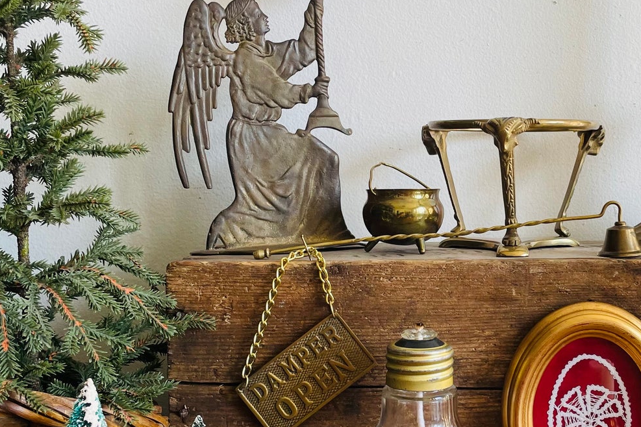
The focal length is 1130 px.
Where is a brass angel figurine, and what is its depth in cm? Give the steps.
Pixel: (254, 128)
Endpoints: (204, 0), (291, 243)
Size in the image = √((291 − 204)² + (243 − 0)²) = 258 px
Physical size ≈ 18.1 cm
Distance = focal length × physical size / size in the image = 1130 × 18.1 / 258 = 79.3 cm
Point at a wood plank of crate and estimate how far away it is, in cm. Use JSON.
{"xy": [488, 352], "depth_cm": 74.2}
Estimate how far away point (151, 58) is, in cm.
86.0
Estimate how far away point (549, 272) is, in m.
0.736
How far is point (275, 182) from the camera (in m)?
0.790
